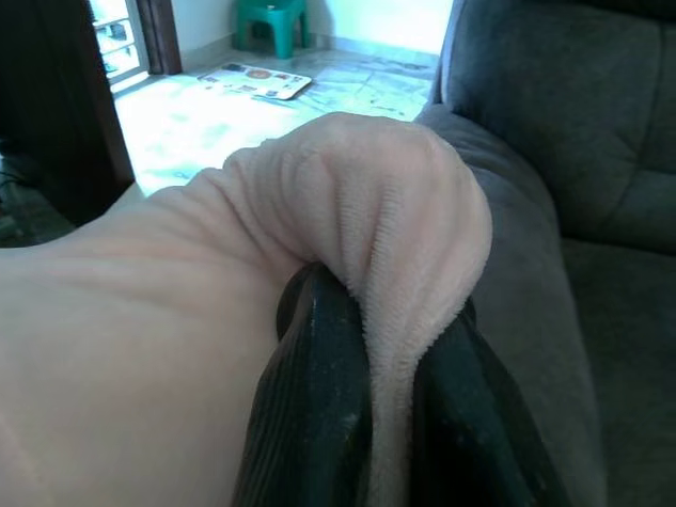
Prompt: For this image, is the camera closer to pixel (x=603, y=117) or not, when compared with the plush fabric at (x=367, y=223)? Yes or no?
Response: No

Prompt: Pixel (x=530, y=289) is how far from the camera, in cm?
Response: Its depth is about 41 cm.

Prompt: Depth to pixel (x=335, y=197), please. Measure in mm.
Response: That's 76 mm.

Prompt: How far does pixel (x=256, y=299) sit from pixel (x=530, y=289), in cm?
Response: Straight line: 36 cm.

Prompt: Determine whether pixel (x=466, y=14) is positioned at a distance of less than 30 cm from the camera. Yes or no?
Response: No

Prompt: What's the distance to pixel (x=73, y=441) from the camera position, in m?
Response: Maybe 0.08 m.

